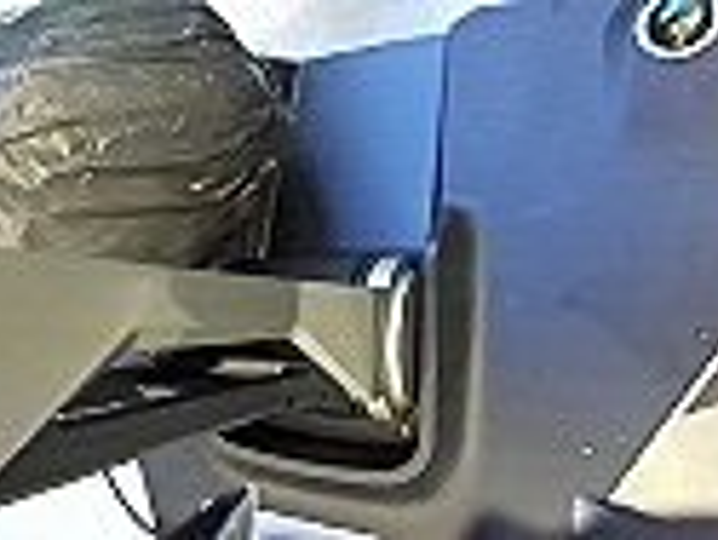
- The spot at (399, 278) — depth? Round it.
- Approximately 35 cm.
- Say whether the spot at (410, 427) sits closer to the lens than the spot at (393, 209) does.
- Yes.
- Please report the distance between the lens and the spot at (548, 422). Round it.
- It's 37 cm away.
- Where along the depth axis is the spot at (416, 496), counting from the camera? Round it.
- Its depth is about 38 cm.
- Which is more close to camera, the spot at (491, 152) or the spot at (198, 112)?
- Looks like the spot at (198, 112).
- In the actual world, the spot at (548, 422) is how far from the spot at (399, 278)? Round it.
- Somewhere around 15 cm.
